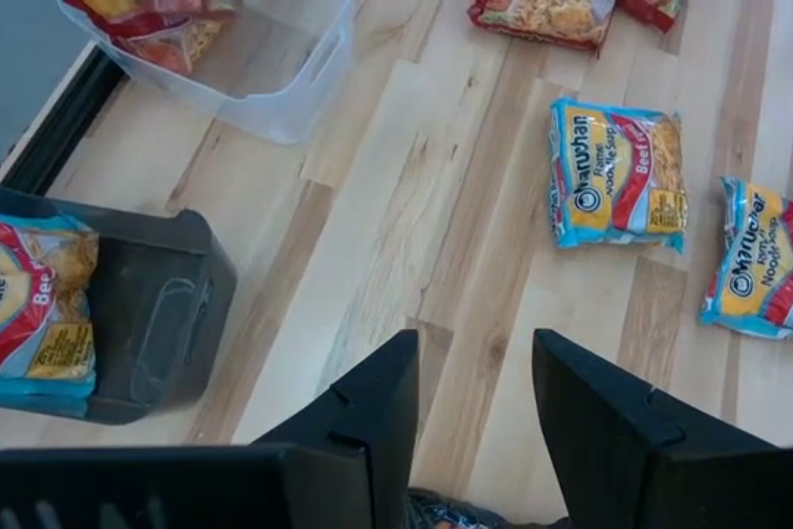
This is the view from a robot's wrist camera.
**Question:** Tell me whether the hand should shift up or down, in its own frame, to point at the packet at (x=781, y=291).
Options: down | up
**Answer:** down

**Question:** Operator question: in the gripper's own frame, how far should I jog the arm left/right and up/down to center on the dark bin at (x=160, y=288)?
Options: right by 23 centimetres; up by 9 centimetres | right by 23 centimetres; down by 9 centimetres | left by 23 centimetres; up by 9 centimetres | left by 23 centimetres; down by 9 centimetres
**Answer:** left by 23 centimetres; down by 9 centimetres

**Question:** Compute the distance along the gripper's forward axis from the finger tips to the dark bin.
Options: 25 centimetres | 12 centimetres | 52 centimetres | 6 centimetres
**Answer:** 25 centimetres

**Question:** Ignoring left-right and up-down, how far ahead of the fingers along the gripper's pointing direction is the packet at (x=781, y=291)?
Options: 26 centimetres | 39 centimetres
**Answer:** 26 centimetres

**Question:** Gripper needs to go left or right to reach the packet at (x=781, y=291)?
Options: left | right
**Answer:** right

